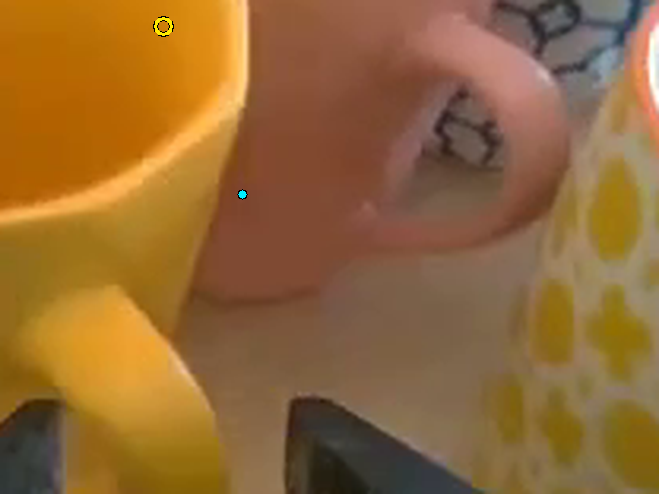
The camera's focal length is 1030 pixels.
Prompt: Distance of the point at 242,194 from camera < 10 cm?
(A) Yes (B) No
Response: B

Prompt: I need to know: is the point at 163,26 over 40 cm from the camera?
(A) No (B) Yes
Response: A

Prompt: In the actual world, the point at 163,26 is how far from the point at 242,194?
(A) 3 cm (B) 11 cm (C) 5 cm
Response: C

